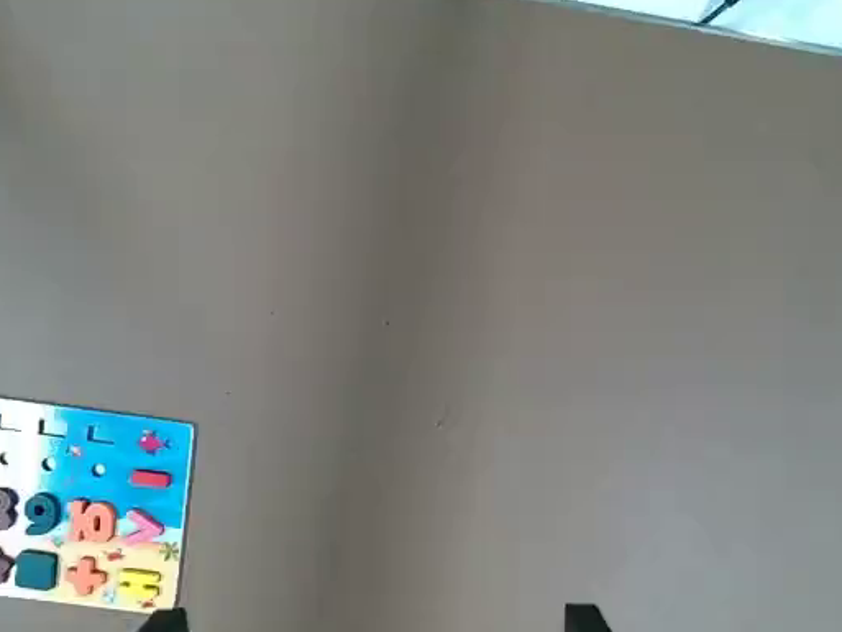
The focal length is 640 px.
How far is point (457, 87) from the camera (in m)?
0.564
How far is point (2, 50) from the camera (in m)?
0.555
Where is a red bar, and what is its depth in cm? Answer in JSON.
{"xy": [143, 478], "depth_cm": 57.1}
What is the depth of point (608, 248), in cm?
57.4
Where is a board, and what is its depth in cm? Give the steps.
Location: (33, 499)
Endpoints: (20, 596), (45, 404)
Size in the image = √((45 - 20)² + (596 - 404)²) = 194 px
True size ≈ 17.8 cm
Depth = focal length · true size / size in the image = 640 · 17.8 / 194 = 58.7 cm
